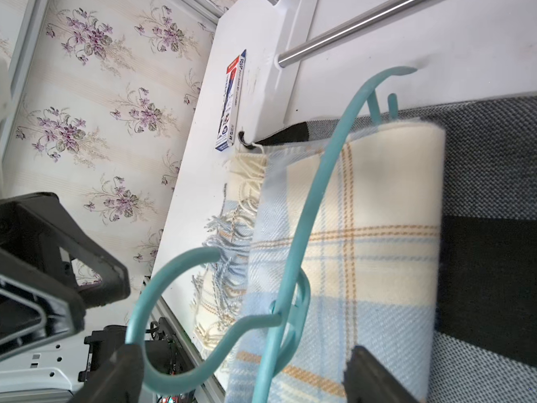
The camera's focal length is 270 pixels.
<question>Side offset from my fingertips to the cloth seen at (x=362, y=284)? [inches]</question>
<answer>3.6in to the right, more or less.</answer>
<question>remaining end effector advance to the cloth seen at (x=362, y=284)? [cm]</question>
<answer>Roughly 9.2cm ahead of the tips.</answer>
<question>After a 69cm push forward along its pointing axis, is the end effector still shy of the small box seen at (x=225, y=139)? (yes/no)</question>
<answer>no</answer>
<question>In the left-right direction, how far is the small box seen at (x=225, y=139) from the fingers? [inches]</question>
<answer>Approximately 1.1in to the left.</answer>
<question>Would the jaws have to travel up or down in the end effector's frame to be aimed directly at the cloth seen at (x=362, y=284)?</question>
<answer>The gripper should go down.</answer>
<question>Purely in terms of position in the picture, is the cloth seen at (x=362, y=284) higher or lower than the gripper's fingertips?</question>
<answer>The cloth seen at (x=362, y=284) is higher in the picture.</answer>
